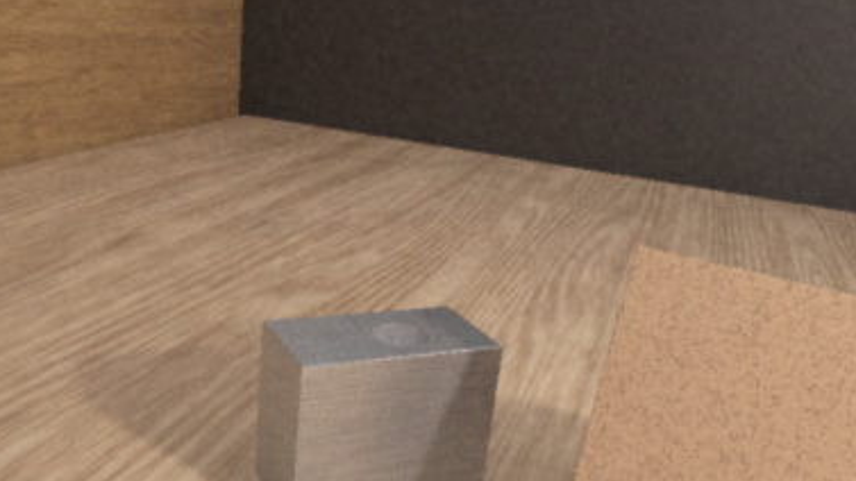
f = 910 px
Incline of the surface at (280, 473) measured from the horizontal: 90 deg
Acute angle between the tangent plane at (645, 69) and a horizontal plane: 90 deg
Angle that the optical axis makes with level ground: 16 deg
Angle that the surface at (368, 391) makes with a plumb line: 0 deg
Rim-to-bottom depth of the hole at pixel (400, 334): 0.3 cm
